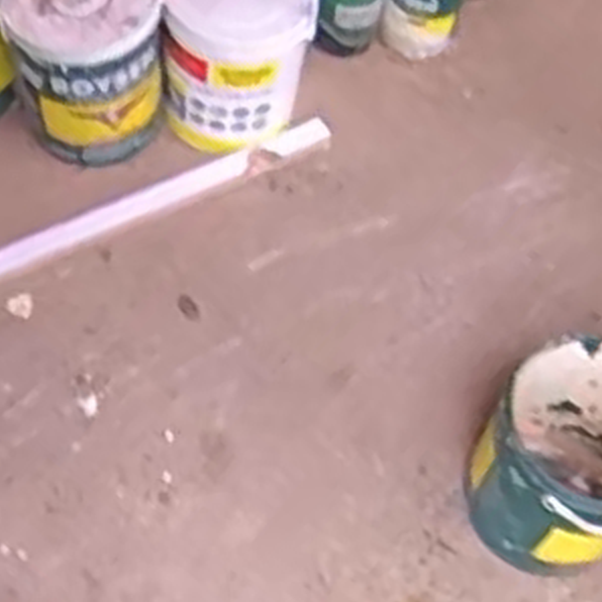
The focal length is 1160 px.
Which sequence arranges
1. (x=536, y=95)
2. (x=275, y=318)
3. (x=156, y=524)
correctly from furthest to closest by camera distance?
(x=536, y=95) → (x=275, y=318) → (x=156, y=524)

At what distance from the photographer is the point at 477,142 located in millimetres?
1472

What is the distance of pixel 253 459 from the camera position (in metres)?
1.240

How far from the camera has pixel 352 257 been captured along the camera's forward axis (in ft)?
4.532

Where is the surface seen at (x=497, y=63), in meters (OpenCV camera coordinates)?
(0.253, -0.307, 1.535)

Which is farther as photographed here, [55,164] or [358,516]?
[55,164]

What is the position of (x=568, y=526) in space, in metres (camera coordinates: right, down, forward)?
(0.240, 0.203, 1.075)

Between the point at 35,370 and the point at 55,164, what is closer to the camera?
the point at 35,370

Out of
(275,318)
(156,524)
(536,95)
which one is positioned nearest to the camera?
(156,524)

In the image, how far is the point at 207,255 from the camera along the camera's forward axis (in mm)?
1371

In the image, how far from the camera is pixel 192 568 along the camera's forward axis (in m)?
1.172

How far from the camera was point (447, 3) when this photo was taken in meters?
1.423

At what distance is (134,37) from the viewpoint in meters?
1.245

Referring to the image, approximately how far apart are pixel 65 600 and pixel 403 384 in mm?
433

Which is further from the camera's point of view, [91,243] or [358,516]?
[91,243]

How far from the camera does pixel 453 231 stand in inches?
55.20

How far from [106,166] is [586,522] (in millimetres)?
713

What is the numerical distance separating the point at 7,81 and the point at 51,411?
41.1 cm

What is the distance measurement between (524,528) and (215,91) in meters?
0.588

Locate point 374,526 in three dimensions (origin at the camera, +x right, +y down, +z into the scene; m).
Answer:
(0.075, 0.232, 1.209)

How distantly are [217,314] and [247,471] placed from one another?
20.0cm

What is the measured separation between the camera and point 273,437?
1257 mm

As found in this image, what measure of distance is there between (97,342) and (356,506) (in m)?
0.339
